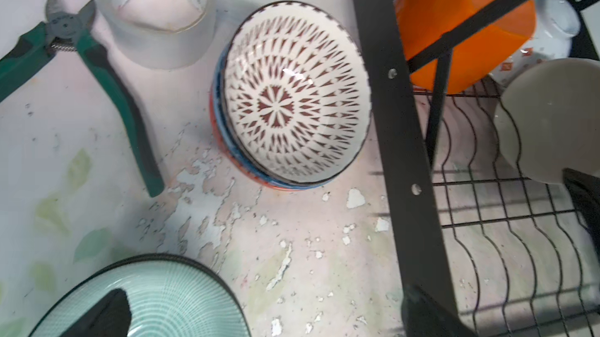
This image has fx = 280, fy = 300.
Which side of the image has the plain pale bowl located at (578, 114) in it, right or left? right
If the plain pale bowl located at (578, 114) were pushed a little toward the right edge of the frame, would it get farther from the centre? yes
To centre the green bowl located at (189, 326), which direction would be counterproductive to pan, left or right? right
